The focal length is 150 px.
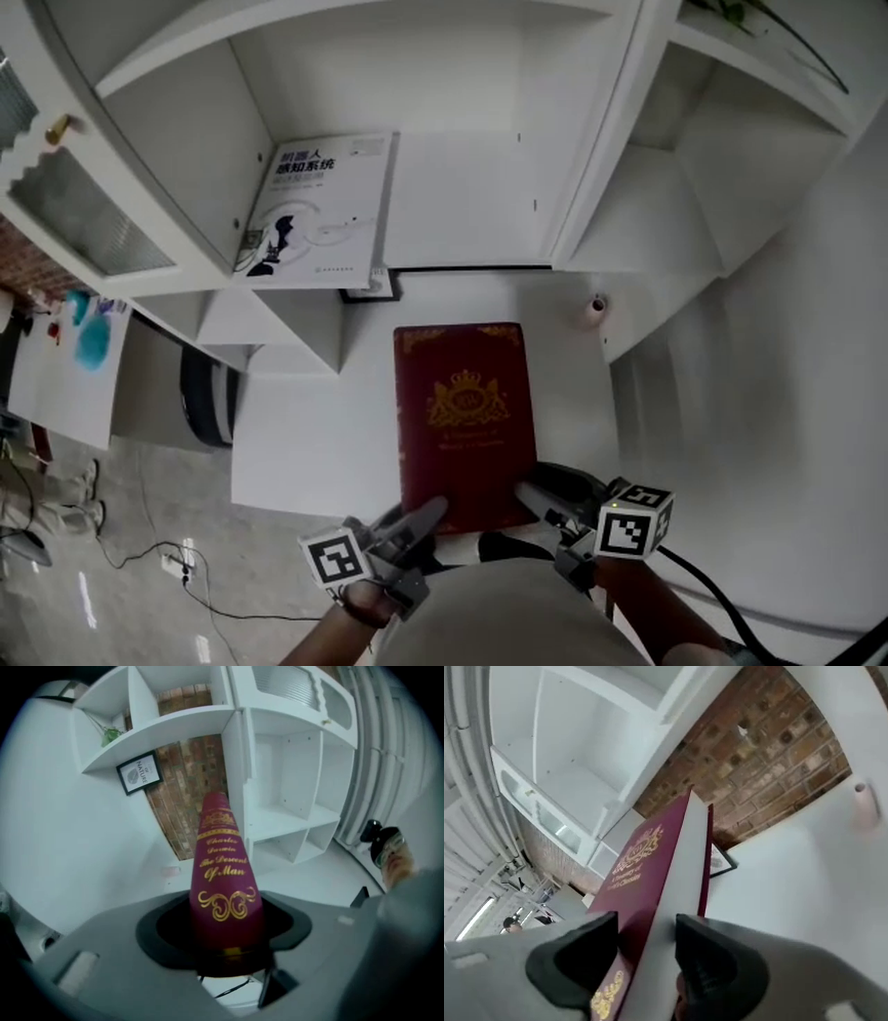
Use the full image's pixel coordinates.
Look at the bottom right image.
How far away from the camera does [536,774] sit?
389mm

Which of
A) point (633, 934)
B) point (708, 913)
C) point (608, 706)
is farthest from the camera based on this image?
point (708, 913)

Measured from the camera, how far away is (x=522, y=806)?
1.812 ft

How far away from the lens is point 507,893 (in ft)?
9.18

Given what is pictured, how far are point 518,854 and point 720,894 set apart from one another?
2.99m

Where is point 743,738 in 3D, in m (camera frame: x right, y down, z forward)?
(0.254, -0.326, 0.416)

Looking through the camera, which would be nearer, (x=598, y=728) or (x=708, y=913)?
(x=598, y=728)

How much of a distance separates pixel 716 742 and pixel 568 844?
2.334 feet

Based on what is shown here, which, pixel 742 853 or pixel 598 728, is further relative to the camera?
pixel 742 853

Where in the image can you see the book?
(656, 873)

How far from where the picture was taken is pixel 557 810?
1.472 ft

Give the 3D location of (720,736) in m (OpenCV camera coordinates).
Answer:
(0.183, -0.341, 0.435)

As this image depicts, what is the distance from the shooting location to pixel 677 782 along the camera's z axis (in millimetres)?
596

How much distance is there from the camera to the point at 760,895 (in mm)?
480

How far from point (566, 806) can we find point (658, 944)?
0.55 m

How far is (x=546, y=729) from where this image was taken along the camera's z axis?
30.2 cm

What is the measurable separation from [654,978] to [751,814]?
63.9 cm

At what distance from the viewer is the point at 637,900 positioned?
11.2 cm
